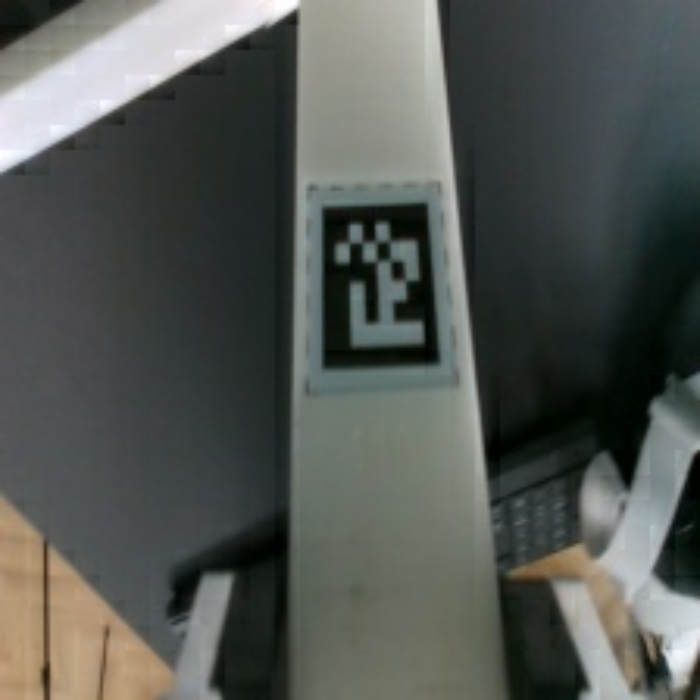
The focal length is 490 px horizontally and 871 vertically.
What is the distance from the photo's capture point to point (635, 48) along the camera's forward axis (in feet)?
0.955

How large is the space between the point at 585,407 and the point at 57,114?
419mm

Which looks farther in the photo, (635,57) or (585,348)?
(585,348)

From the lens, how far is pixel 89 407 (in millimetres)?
377

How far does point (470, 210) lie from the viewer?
332 millimetres

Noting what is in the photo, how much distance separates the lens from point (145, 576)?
0.497 metres

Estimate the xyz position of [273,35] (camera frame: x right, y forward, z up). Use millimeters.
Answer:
(-43, 263, 92)

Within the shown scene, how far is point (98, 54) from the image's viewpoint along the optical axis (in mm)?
227

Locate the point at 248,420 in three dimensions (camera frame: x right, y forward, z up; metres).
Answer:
(-0.087, 0.403, -0.035)

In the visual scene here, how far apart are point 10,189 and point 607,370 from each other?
444mm

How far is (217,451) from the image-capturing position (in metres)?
0.417

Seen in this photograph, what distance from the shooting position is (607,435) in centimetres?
47.1

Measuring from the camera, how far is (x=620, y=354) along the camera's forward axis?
0.418 m

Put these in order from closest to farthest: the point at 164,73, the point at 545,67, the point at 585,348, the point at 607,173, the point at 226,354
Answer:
the point at 164,73 → the point at 545,67 → the point at 607,173 → the point at 226,354 → the point at 585,348

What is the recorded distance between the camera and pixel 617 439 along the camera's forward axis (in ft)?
1.564

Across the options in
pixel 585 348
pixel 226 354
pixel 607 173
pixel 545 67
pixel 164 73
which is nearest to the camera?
pixel 164 73

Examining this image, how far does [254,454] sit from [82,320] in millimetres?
146

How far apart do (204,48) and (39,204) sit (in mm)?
136

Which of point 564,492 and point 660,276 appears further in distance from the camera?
point 564,492

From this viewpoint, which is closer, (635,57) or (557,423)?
(635,57)

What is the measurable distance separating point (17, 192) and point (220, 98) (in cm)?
12.5

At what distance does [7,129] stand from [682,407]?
0.477 m

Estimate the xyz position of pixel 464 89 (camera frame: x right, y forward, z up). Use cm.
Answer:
(6.4, 29.0, 8.4)
